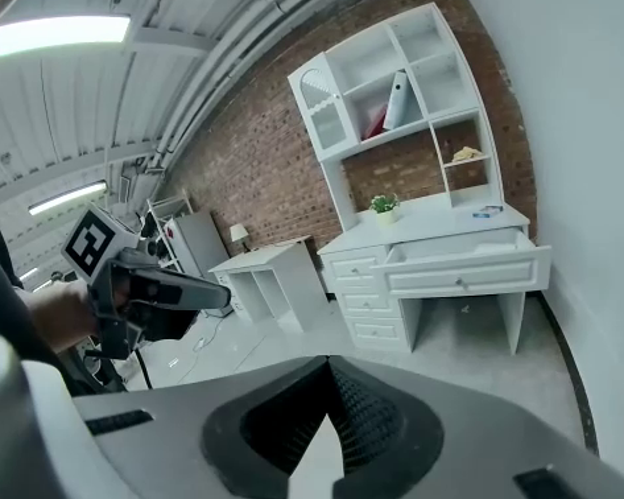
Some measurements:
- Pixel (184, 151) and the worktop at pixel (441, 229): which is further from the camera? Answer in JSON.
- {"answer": "pixel (184, 151)"}
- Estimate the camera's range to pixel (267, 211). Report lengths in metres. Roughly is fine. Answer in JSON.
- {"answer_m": 2.22}
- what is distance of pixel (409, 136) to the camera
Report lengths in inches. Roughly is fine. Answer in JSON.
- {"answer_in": 47}
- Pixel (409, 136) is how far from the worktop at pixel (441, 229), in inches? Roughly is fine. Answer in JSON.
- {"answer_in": 32}
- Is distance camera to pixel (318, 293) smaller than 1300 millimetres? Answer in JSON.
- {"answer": false}
